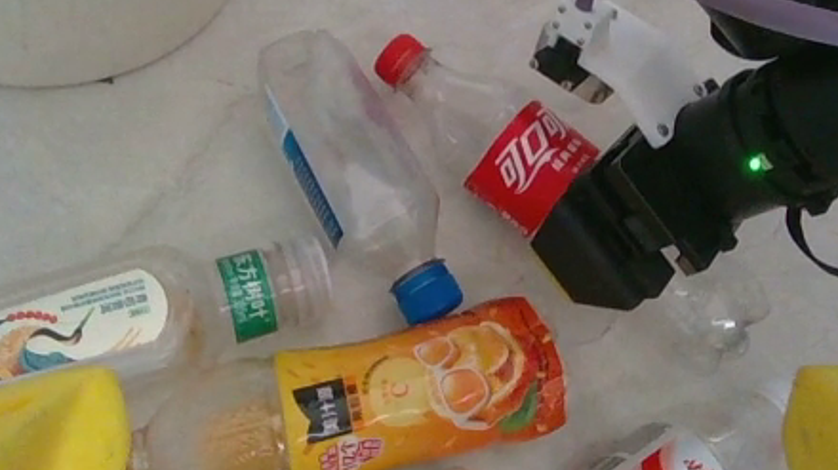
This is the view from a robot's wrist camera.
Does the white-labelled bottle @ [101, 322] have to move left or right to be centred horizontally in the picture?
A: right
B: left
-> A
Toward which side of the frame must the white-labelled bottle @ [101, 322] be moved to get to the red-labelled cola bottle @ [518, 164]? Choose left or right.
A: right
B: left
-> A
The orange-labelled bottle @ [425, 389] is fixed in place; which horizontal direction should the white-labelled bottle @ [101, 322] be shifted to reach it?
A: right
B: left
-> A
